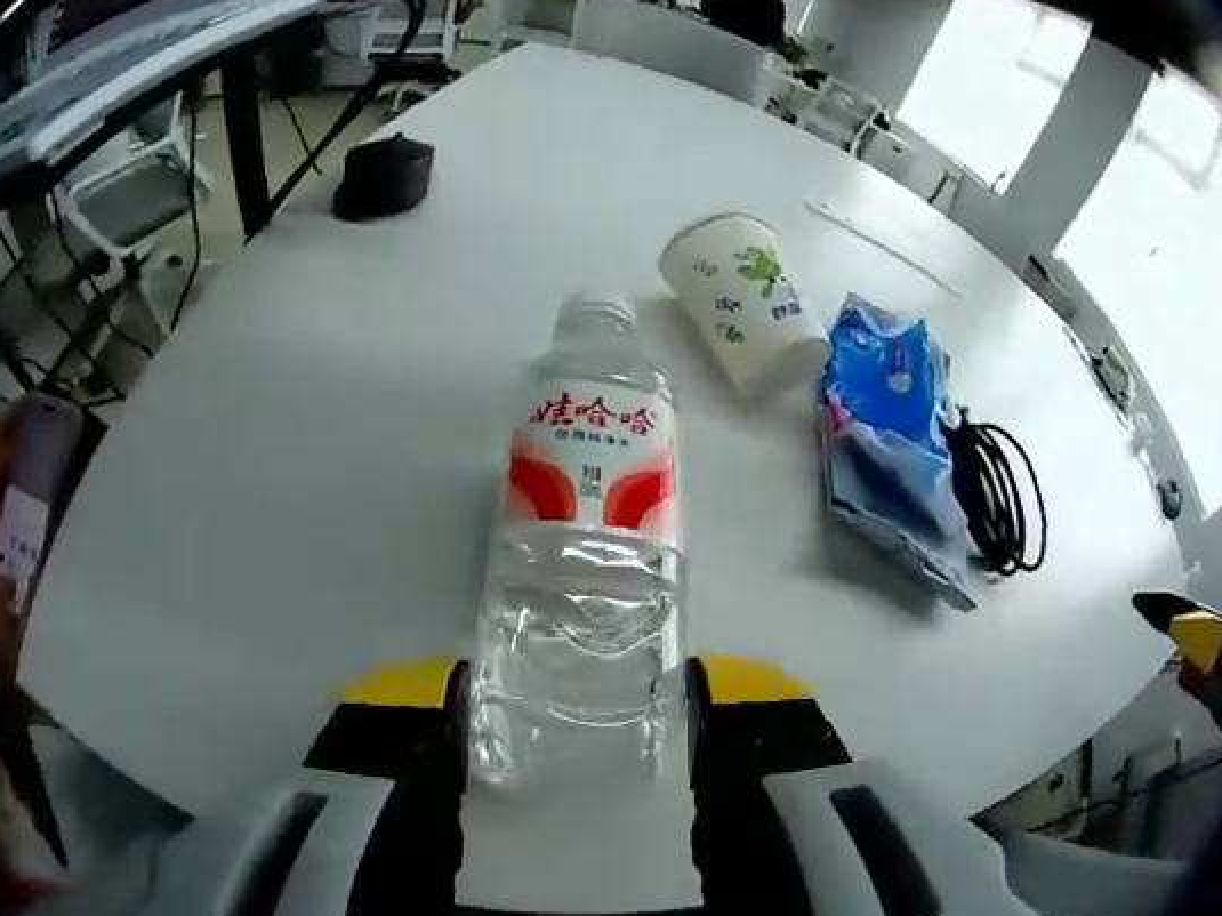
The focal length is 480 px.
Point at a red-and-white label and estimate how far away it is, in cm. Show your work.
Position in the image: (592, 464)
Endpoints: (512, 446), (675, 470)
Size in the image = √((675 - 512)² + (470 - 446)²) = 165 px
True size ≈ 4.4 cm
Distance = focal length · true size / size in the image = 480 · 4.4 / 165 = 12.8 cm
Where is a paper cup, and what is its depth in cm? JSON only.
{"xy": [725, 270], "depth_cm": 20.9}
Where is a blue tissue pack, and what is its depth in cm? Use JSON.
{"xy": [887, 403], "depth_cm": 23.1}
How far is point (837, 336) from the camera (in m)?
0.261
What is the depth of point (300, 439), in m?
0.165
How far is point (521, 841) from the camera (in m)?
0.109
